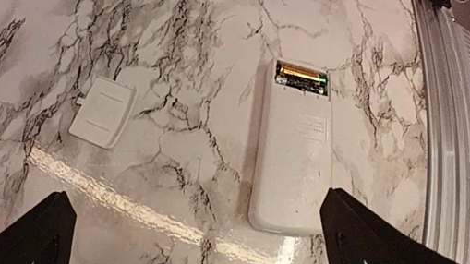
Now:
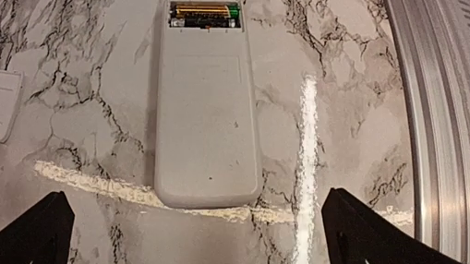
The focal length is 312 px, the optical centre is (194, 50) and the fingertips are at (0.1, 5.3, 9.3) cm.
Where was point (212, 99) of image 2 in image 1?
[304, 150]
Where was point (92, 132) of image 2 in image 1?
[197, 157]
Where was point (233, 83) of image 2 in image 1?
[319, 141]
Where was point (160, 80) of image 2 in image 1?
[266, 127]
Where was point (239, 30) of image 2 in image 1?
[326, 98]
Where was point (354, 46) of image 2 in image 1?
[399, 127]
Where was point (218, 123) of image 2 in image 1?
[307, 170]
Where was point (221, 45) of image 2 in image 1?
[313, 108]
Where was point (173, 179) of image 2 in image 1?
[268, 207]
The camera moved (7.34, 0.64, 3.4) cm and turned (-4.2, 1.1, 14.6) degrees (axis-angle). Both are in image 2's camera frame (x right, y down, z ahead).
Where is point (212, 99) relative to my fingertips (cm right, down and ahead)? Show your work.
Match in image 1: (304, 150)
Lens distortion: too large to triangulate
Estimated depth ≈ 16.5 cm
Right of the camera = (x − centre x) × depth ÷ focal length = (212 − 194) × 16.5 ÷ 312 = 1.0 cm
Down from the camera = (y − centre y) × depth ÷ focal length = (99 − 50) × 16.5 ÷ 312 = 2.6 cm
Offset = (right, down, depth) − fingertips = (1.0, 2.6, 16.5) − (0.1, 5.3, 9.3) = (0.9, -2.7, 7.2) cm
Between the fingers? no
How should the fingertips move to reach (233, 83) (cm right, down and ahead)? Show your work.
Match in image 1: (319, 141)
Lens distortion: too large to triangulate
Estimated depth ≈ 17.0 cm
Right of the camera = (x − centre x) × depth ÷ focal length = (233 − 194) × 17.0 ÷ 312 = 2.1 cm
Down from the camera = (y − centre y) × depth ÷ focal length = (83 − 50) × 17.0 ÷ 312 = 1.8 cm
Offset = (right, down, depth) − fingertips = (2.1, 1.8, 17.0) − (0.1, 5.3, 9.3) = (2.0, -3.5, 7.7) cm
Between the fingers? no
